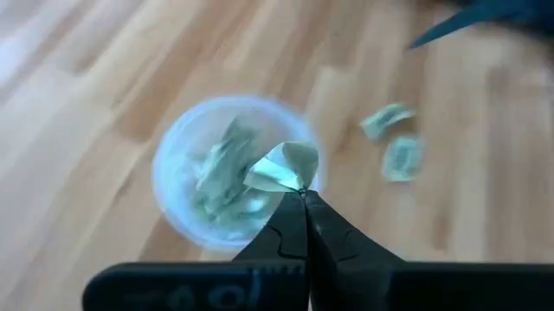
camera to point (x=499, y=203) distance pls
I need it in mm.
Point (x=499, y=203) sits about 291 mm away.

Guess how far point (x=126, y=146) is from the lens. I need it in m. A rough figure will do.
Point (x=126, y=146) sits about 0.25 m away.

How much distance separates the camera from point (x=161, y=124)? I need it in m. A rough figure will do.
The camera is 0.27 m from point (x=161, y=124).

